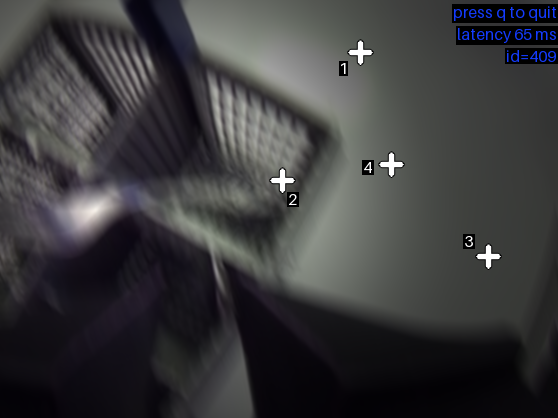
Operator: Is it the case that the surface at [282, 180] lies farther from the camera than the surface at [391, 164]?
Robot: No.
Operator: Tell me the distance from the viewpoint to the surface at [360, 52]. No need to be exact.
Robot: 28 cm.
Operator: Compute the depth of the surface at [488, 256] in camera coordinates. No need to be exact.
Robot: 25 cm.
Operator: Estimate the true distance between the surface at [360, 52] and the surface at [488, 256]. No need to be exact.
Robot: 18 cm.
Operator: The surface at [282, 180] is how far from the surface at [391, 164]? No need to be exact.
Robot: 9 cm.
